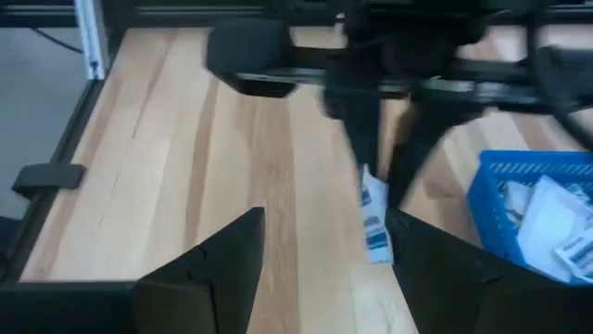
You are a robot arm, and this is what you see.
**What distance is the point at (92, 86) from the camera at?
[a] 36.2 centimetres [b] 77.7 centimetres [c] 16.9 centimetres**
a

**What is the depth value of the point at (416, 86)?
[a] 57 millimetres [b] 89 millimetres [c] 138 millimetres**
c

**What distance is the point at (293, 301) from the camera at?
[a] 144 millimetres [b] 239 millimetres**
b

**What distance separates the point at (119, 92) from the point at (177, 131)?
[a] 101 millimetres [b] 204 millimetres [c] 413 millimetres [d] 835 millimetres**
a

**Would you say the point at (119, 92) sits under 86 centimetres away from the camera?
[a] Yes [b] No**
a

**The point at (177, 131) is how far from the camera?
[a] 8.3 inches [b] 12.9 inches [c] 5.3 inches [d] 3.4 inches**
b

